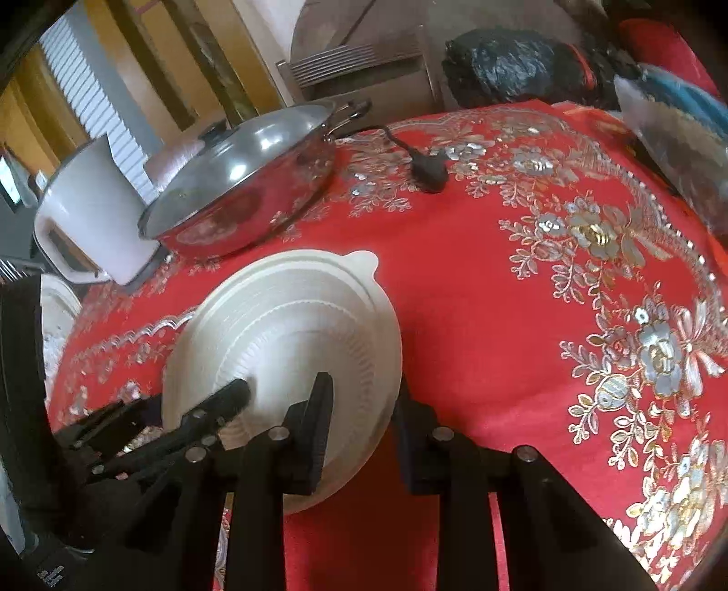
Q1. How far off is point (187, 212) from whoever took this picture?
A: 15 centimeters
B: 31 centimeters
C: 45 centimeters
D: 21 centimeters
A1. B

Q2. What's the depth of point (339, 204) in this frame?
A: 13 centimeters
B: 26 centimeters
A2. B

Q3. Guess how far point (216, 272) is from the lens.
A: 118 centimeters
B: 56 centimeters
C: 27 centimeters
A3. C

